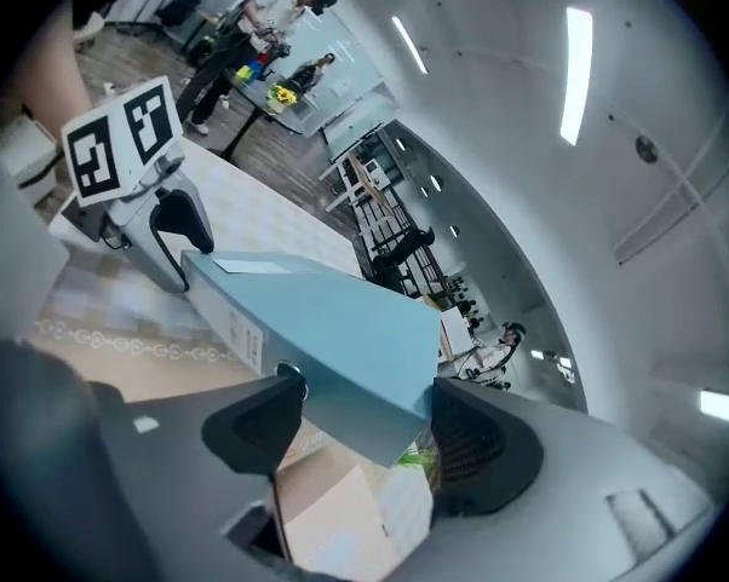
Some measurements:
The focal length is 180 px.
(1) From the viewpoint of this shot, is the spot at (300, 373) under 22 centimetres away? (Y/N)
Solution: Y.
(2) The spot at (219, 237): less than 50 centimetres from camera? (Y/N)
Solution: Y.
(3) Tell me by how much the spot at (478, 191) is farther from the camera than the spot at (283, 361). I need it in centimeters.
Solution: ~219.9 centimetres.
(4) distance camera the spot at (480, 140)
I need it in centimeters.
Solution: ~235.2 centimetres.
(5) Which sits closer to the camera, the spot at (296, 208) or the spot at (454, 323), in this frame?
Solution: The spot at (296, 208).
